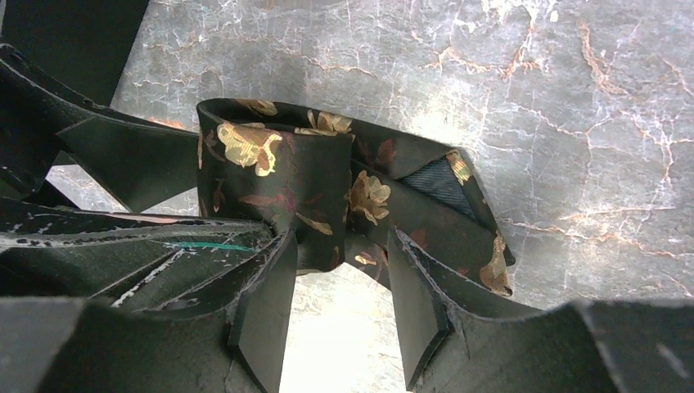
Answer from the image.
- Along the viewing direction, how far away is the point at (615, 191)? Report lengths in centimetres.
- 13.8 cm
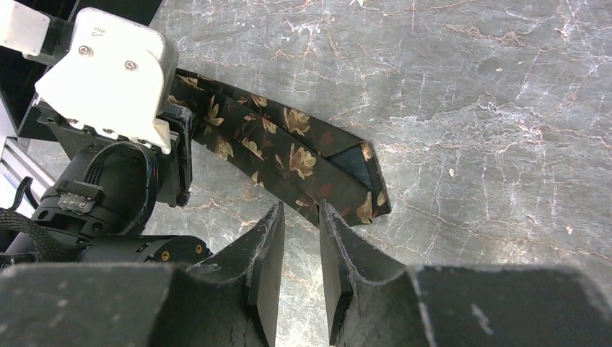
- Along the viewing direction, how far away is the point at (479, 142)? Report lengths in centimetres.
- 21.0 cm
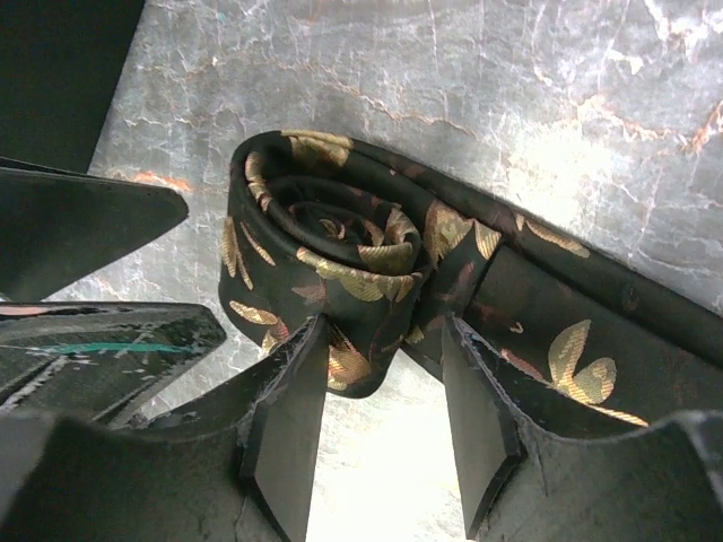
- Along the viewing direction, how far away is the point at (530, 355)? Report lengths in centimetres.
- 14.7 cm
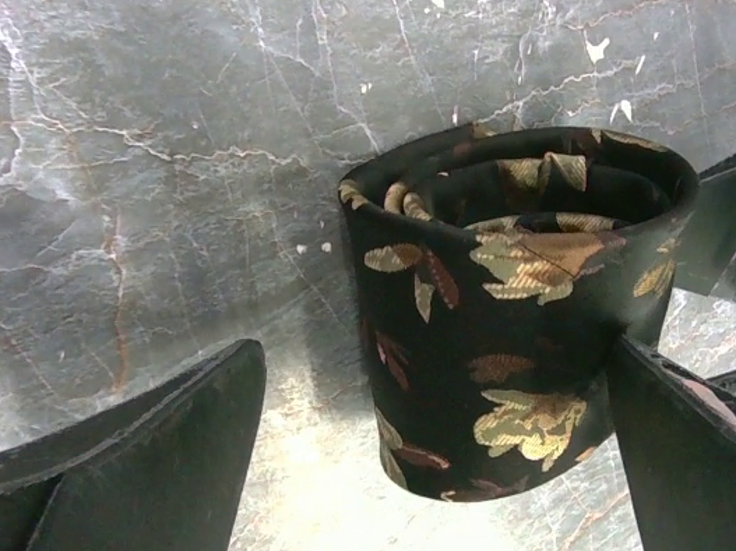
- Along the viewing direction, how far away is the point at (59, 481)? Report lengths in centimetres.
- 7.4 cm
